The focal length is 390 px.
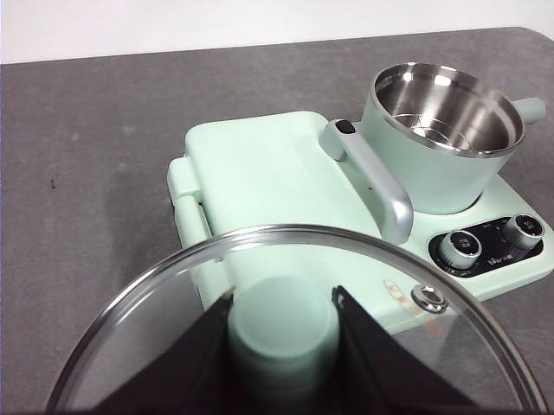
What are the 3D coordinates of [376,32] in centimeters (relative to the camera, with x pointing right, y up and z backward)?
(18.8, 35.7, -80.2)

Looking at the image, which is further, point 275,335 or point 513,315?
point 513,315

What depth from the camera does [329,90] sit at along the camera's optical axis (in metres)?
0.65

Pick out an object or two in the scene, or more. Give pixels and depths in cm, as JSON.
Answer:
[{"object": "lid", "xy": [138, 320], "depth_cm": 15.9}]

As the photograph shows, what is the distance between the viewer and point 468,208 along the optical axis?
42.5cm

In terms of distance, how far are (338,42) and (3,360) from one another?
71.7 cm

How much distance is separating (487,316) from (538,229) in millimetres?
301

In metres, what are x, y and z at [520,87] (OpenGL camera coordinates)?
(0.445, 0.226, -0.741)

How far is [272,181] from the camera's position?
374 millimetres

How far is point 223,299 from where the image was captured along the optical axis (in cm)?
11.2

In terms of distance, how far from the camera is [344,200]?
1.213 ft

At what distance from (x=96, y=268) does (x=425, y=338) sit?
32.9cm

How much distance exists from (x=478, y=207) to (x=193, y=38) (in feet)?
1.74

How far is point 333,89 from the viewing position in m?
0.66

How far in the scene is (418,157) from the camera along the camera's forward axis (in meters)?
0.37

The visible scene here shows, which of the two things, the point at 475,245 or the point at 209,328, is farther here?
the point at 475,245

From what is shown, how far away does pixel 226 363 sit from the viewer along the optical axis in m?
0.09
